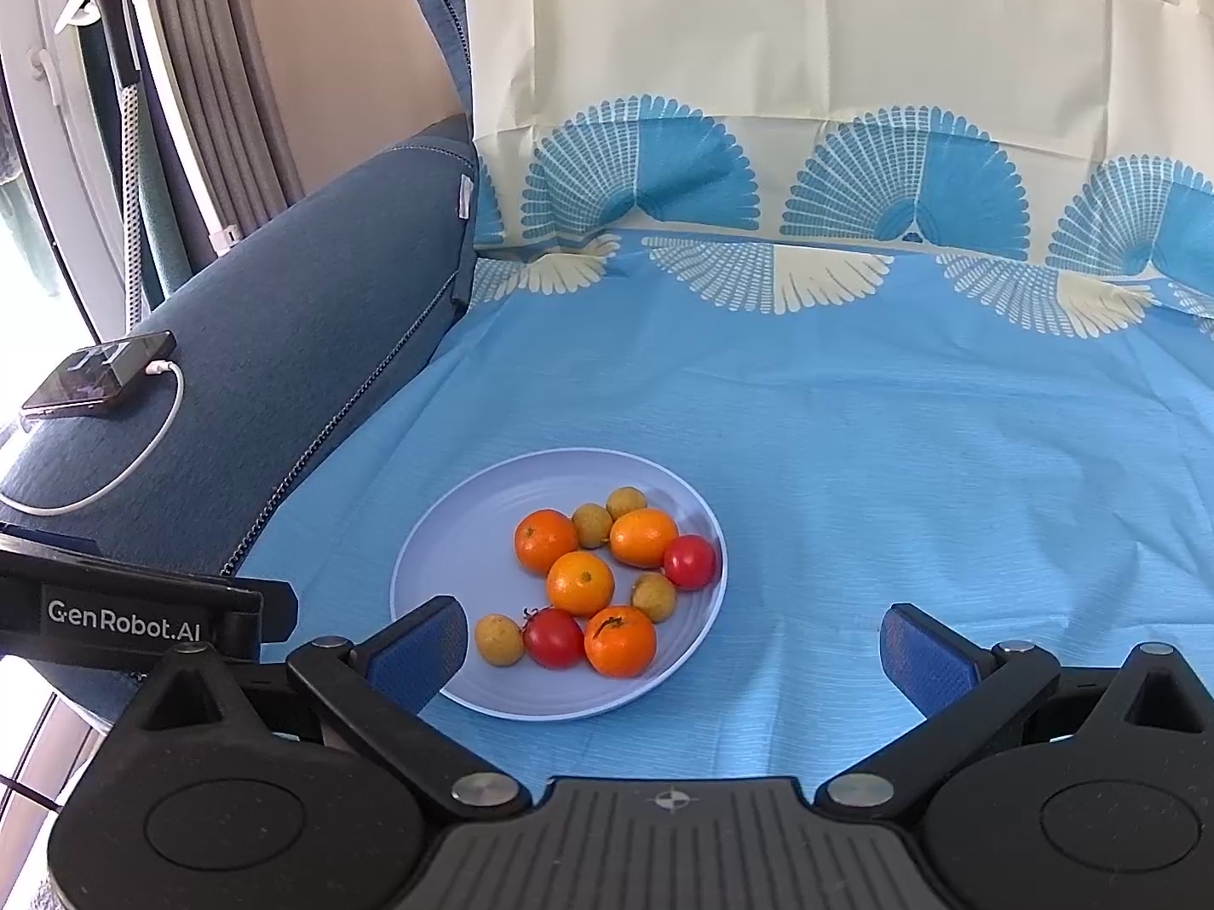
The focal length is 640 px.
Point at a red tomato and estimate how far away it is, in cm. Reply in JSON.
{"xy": [688, 559], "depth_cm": 34.6}
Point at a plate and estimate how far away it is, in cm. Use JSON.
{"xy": [461, 551], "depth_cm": 38.4}
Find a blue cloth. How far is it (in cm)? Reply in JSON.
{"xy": [1086, 497], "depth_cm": 37.7}
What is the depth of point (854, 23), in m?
0.507
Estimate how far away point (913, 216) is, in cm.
60.1
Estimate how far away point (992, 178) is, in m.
0.560
